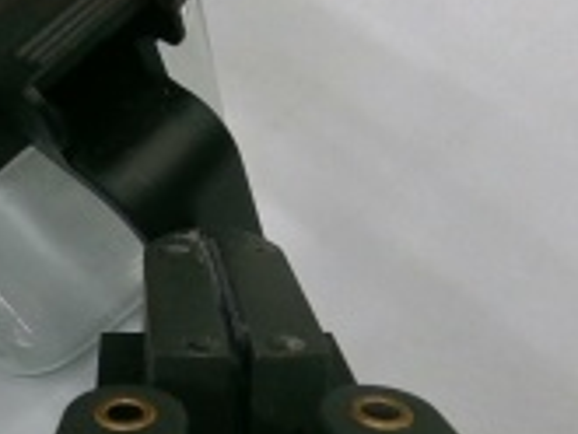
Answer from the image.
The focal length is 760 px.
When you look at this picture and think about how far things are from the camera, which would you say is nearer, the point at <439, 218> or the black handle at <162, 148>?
It's the black handle at <162, 148>.

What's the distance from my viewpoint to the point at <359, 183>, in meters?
0.184m or so.

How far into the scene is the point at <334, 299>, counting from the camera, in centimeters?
16.8cm from the camera.

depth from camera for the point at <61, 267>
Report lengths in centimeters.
It's about 13.6cm away.

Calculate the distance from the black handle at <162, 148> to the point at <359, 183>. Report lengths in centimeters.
Around 9.0cm.

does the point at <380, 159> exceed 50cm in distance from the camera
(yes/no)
no

